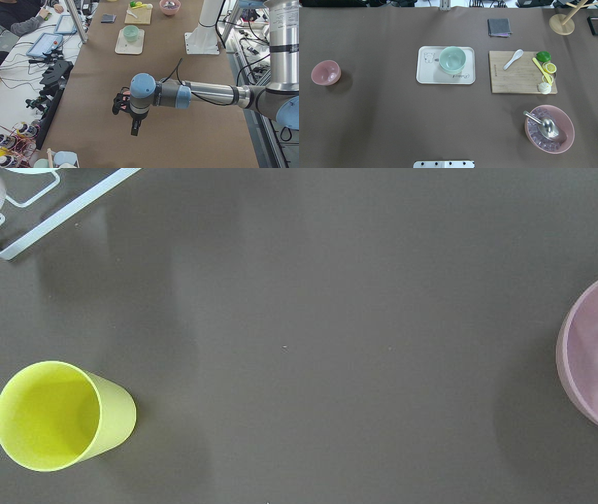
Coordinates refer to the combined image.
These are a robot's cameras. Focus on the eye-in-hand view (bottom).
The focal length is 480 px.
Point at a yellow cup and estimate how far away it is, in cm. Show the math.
Pixel: (57, 415)
Endpoints: (69, 363), (69, 466)
Span in the image = 466 − 363 = 103 px
Actual span ≈ 7.5 cm
Distance = focal length × actual span / span in the image = 480 × 7.5 / 103 = 35.0 cm
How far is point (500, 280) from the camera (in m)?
0.414
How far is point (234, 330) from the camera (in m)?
0.413
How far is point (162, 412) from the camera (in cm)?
40.7
